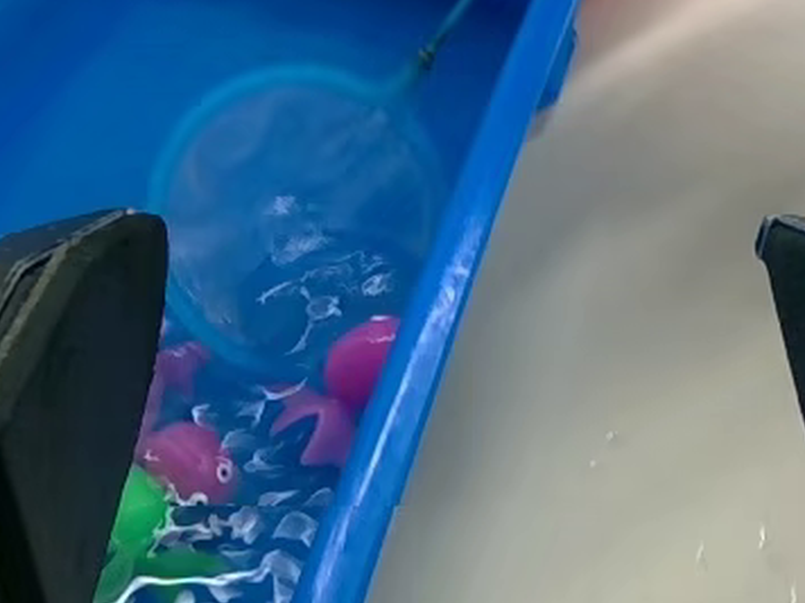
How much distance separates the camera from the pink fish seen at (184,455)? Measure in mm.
205
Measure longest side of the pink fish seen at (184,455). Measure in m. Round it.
0.02
